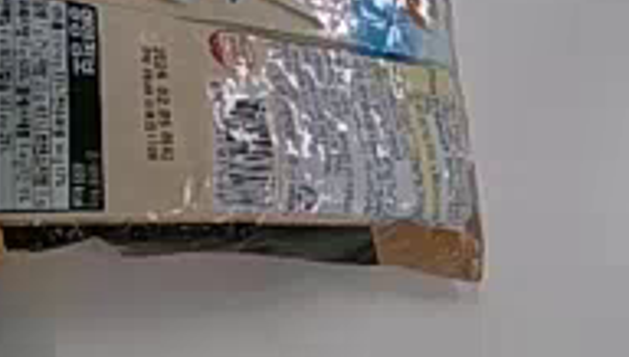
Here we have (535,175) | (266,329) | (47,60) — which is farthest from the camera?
(535,175)

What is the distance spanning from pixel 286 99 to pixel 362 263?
0.066 metres

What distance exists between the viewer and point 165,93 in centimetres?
19.9

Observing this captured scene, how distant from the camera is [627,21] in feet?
1.454

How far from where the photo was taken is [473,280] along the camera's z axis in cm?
27.0

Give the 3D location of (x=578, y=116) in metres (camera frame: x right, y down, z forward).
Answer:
(0.136, -0.032, 0.374)

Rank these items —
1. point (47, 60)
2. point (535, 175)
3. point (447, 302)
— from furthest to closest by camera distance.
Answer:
point (535, 175)
point (447, 302)
point (47, 60)

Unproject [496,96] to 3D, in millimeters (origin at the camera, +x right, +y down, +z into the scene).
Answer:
(87, -39, 345)

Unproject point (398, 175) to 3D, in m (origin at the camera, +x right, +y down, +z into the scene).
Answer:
(0.028, -0.001, 0.241)

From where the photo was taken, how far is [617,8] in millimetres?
443

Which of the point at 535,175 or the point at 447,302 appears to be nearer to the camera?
the point at 447,302

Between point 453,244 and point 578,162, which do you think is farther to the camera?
point 578,162

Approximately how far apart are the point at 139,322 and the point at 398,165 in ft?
0.324

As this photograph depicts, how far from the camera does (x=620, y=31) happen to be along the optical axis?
17.05 inches

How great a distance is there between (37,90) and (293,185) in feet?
0.252

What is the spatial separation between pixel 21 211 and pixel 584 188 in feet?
0.889

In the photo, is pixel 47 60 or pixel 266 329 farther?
pixel 266 329

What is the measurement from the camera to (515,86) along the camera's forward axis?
35.6 centimetres

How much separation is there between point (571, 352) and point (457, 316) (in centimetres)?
6.2

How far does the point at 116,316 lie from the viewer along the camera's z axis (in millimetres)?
207

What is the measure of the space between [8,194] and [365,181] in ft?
0.359

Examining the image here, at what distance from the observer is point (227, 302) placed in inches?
8.97

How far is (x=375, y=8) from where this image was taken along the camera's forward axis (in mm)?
254
